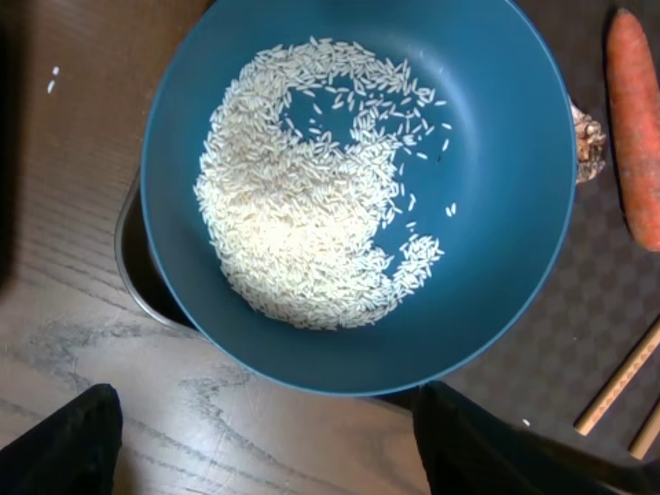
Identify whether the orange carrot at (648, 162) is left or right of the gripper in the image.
The orange carrot at (648, 162)? right.
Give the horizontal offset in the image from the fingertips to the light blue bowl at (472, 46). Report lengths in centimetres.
From here, 9.9 centimetres right.
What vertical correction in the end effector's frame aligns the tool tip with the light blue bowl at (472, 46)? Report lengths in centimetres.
Move the gripper 6.6 centimetres up.
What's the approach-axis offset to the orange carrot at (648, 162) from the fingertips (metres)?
Something like 0.168 metres.
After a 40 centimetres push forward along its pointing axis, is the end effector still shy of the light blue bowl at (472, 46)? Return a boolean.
False
